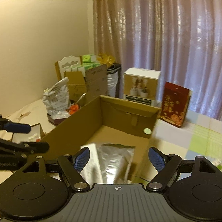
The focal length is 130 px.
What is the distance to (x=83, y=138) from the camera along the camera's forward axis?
39.3cm

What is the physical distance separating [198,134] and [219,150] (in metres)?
0.11

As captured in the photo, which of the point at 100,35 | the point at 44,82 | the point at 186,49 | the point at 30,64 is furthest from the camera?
the point at 100,35

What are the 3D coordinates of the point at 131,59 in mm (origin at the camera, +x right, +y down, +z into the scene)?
(245, -654, 1493)

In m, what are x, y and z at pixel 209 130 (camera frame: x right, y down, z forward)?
(0.420, 0.080, 0.420)

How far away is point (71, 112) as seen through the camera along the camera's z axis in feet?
3.37

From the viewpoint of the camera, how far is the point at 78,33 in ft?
5.21

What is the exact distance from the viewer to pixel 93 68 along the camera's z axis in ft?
3.69

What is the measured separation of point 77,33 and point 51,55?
20.38 inches

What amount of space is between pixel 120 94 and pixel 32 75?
1.21 metres

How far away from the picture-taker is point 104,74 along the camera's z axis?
1350mm

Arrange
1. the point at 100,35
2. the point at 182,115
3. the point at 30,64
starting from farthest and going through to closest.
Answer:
the point at 100,35, the point at 30,64, the point at 182,115

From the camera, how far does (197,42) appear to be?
3.113 ft

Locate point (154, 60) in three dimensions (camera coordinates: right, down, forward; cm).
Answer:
(47.9, -57.9, 129.5)

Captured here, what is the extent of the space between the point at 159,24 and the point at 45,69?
56.33 inches

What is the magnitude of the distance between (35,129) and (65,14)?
150.8 cm

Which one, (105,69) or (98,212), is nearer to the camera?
(98,212)

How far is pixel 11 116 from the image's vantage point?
1130mm

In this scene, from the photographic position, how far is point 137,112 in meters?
0.38

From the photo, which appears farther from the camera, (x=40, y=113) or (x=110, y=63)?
(x=110, y=63)

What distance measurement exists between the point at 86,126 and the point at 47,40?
145.7cm

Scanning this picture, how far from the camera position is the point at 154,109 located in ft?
1.14

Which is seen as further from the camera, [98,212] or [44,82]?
[44,82]
